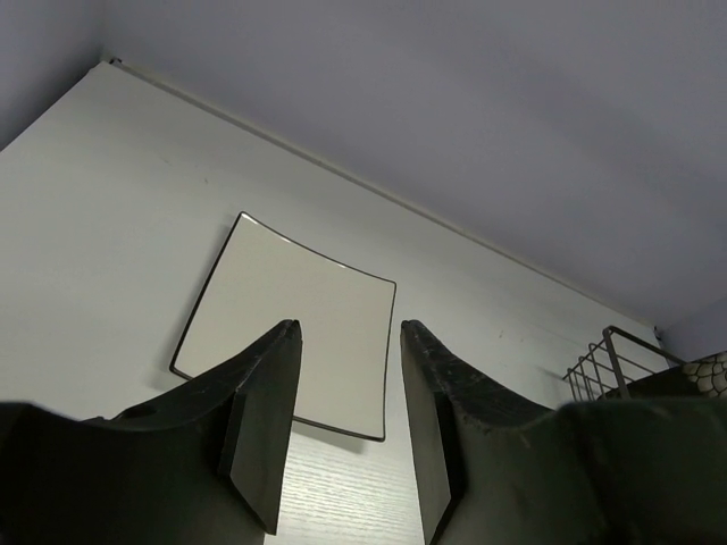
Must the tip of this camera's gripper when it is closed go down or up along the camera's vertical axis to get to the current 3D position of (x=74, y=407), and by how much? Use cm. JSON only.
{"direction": "down", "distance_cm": 8.0}

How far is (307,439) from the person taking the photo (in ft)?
1.332

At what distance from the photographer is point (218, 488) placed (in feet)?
0.231

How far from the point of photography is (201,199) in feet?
1.691

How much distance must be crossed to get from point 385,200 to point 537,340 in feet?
1.059

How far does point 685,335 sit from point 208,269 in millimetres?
954

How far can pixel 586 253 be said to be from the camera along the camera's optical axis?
836 mm

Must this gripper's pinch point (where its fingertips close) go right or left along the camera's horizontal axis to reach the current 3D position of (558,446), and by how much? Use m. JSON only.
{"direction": "right", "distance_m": 0.021}

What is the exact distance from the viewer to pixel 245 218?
1.692 ft

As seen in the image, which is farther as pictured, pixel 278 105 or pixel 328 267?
pixel 278 105

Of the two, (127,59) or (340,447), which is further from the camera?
(127,59)

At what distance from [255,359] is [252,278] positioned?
38.9cm

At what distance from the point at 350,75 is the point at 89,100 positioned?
32.8 cm

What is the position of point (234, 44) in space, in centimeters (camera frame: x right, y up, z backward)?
(-17.7, 31.4, -59.1)

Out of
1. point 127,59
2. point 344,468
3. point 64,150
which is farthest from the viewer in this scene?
point 127,59

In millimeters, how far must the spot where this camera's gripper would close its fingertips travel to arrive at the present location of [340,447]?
304

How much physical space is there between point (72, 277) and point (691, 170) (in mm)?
850

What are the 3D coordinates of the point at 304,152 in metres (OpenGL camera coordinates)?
(-0.097, 0.199, -0.698)

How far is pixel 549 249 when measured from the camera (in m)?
0.835

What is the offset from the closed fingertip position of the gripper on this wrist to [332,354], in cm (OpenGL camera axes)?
(-3.1, -6.5, -32.7)

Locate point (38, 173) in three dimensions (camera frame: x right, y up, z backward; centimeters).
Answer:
(-31.9, 10.3, -42.7)

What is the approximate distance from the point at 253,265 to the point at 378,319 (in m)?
0.162

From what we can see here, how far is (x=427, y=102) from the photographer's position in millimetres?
641

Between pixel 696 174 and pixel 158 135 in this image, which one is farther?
pixel 696 174

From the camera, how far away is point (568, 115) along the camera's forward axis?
64.4 centimetres

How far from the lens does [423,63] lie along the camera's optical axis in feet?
1.965

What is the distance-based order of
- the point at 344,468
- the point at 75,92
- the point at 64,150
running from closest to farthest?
the point at 344,468, the point at 64,150, the point at 75,92
